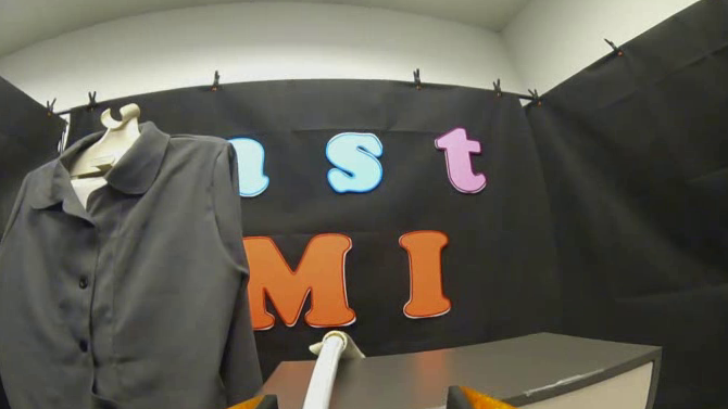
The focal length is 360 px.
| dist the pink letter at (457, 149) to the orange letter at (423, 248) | 46.7 cm. |
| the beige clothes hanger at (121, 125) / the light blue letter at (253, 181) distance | 64.8 cm. |
